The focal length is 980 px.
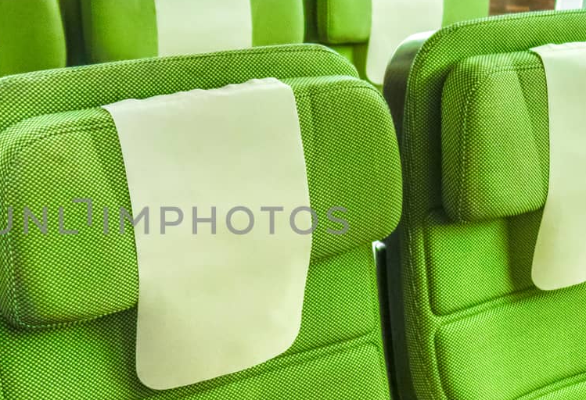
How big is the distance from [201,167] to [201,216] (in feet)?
0.18

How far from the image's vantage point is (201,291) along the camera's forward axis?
3.71 ft

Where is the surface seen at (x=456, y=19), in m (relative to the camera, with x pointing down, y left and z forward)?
(-0.52, -0.46, 2.91)

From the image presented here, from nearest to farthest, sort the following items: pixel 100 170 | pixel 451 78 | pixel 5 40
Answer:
pixel 100 170 → pixel 451 78 → pixel 5 40

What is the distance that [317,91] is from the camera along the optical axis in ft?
4.05

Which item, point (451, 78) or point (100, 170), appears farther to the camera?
point (451, 78)

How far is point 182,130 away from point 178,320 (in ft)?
0.72

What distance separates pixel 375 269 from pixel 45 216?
0.54 m

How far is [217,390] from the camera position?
125cm

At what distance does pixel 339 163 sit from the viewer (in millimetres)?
1244

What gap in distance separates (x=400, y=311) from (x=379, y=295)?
45 mm

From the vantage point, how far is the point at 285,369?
1.31 meters

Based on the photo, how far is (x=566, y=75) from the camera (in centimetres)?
142

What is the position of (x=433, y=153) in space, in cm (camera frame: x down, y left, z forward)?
(-6, -19, 140)

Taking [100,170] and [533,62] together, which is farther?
[533,62]

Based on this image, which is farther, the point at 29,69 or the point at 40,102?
the point at 29,69

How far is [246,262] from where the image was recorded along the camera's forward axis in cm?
116

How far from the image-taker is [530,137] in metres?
1.38

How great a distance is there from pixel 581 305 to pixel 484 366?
23 cm

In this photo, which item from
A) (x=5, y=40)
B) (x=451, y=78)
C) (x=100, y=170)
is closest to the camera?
(x=100, y=170)

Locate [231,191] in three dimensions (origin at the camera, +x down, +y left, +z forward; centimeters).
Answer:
(-1, 7, 114)

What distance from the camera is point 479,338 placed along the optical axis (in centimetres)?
147

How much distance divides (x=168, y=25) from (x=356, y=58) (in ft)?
2.26
